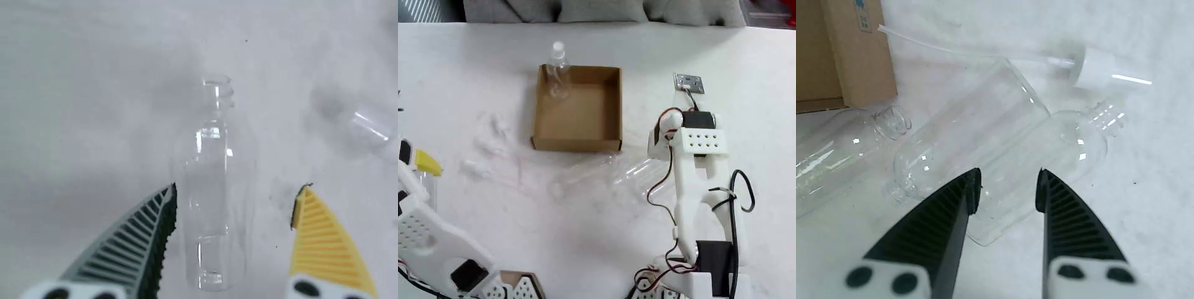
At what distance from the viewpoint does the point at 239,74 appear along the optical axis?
0.132 metres

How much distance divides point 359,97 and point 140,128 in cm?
10.9

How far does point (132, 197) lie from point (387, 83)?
145mm

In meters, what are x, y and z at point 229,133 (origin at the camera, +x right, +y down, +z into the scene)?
(0.015, -0.009, 0.145)

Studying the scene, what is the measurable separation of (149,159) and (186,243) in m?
0.065

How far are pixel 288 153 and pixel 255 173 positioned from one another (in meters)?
0.021

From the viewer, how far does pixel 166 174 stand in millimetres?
155

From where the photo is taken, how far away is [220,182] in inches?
6.22

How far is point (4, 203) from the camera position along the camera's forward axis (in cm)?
15.8

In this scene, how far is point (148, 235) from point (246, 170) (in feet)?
0.249

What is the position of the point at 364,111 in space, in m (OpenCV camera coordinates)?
(0.083, -0.019, 0.142)

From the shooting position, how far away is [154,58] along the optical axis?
12.7 centimetres

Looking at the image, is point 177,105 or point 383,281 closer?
point 177,105

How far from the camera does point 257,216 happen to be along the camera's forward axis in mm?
172

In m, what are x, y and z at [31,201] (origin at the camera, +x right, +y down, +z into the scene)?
(-0.095, 0.029, 0.159)

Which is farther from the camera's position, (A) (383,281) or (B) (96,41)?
(A) (383,281)

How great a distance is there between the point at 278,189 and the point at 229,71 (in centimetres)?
7.5

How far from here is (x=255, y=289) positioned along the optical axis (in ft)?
0.672

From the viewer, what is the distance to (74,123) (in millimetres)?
139

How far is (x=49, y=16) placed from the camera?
0.117 meters
